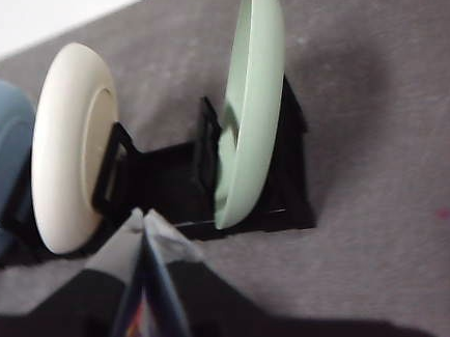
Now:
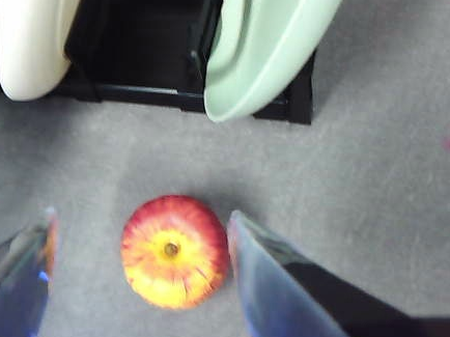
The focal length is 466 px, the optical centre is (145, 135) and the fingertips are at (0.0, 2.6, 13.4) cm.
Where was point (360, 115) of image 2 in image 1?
[356, 209]
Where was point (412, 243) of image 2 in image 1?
[437, 310]
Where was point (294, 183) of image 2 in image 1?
[314, 281]
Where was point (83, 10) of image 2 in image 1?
[105, 171]
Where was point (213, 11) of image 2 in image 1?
[208, 152]
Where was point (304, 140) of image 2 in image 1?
[313, 241]
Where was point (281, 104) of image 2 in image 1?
[280, 212]
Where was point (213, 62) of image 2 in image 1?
[219, 192]
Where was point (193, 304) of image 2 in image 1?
out of view
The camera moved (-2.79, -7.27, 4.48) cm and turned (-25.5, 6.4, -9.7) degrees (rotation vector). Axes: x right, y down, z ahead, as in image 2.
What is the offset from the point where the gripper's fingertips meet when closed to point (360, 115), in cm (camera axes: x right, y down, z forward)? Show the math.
Same point in image 1: (356, 209)
Lens distortion: small
With the camera's turn undone = (356, 209) rotated by (25.5, -6.4, 9.7) degrees = (301, 29)
Parallax in y = 29 - 115 = -86 px
Pixels from centre = 29 - 135 = -106 px
Depth = (focal length · move down - pixels from centre · move ahead) / parallax = (466 · (-7.27) - (-106) · 4.48) / (-86) = (-3387.82 - (-474.88)) / (-86) = -2912.94 / (-86) = 33.9 cm
Right of the camera = (x - centre x) · depth / focal length = (360 - 145) · 33.9 / 466 = 15.6 cm
Down from the camera = (y - centre y) · depth / focal length = (115 - 135) · 33.9 / 466 = -1.5 cm
Offset = (right, down, depth) - fingertips = (15.6, -1.5, 33.9) - (0.0, 2.6, 13.4) = (15.6, -4.1, 20.5) cm
Between the fingers? no
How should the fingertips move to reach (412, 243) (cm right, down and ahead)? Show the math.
Same point in image 1: (437, 310)
Lens distortion: small
With the camera's turn undone = (437, 310) rotated by (25.5, -6.4, 9.7) degrees = (338, 128)
Parallax in y = 128 - 243 = -115 px
Pixels from centre = 128 - 135 = -7 px
Depth = (focal length · move down - pixels from centre · move ahead) / parallax = (466 · (-7.27) - (-7) · 4.48) / (-115) = (-3387.82 - (-31.36)) / (-115) = -3356.46 / (-115) = 29.2 cm
Right of the camera = (x - centre x) · depth / focal length = (412 - 145) · 29.2 / 466 = 16.7 cm
Down from the camera = (y - centre y) · depth / focal length = (243 - 135) · 29.2 / 466 = 6.8 cm
Offset = (right, down, depth) - fingertips = (16.7, 6.8, 29.2) - (0.0, 2.6, 13.4) = (16.7, 4.2, 15.8) cm
Between the fingers? no
